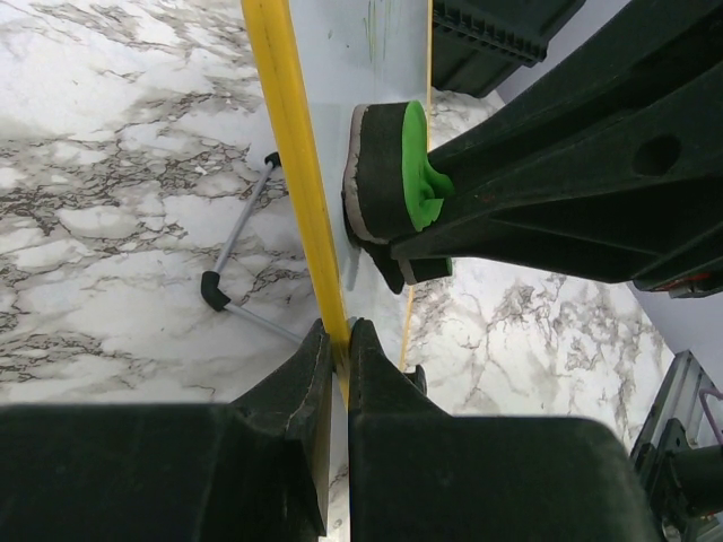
<question>distance camera the spot at pixel (x=279, y=181)
Use millimeters. Roughly is fine. Return JSON.</question>
<answer>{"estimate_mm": 357}</answer>
<question>Is it the spot at pixel (x=374, y=374) or the spot at pixel (x=351, y=289) that's closer to the camera? Return JSON.</question>
<answer>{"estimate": "spot at pixel (x=374, y=374)"}</answer>
<question>Which has the larger distance to the camera, the spot at pixel (x=694, y=278) or the spot at pixel (x=26, y=337)? Return JSON.</question>
<answer>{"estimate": "spot at pixel (x=26, y=337)"}</answer>
